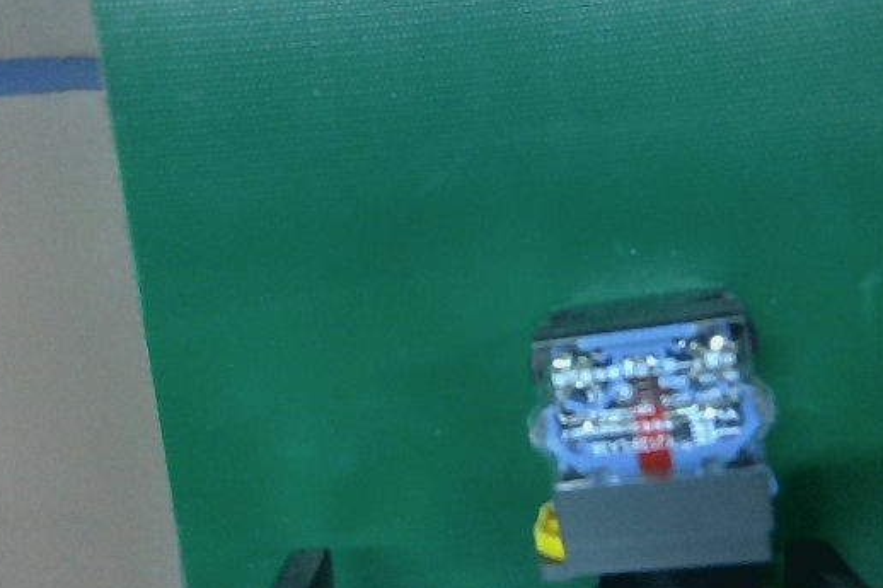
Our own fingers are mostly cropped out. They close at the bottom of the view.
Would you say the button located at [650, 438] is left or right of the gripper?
Right.
